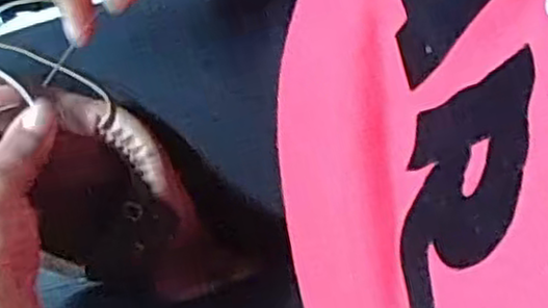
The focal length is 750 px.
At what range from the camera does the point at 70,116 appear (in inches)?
13.87

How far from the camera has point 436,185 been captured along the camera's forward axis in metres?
0.194

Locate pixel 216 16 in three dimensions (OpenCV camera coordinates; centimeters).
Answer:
(-2.9, -7.0, 38.2)

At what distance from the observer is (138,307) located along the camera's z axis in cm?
38.6

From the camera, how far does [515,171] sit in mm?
165

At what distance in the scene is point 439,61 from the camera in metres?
0.209

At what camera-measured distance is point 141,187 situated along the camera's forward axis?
36.3 centimetres

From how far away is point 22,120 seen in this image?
339 mm

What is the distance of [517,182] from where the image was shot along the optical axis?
163 mm

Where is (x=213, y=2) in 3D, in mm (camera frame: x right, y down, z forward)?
(-31, -78, 390)

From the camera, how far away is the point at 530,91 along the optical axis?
16.9 cm
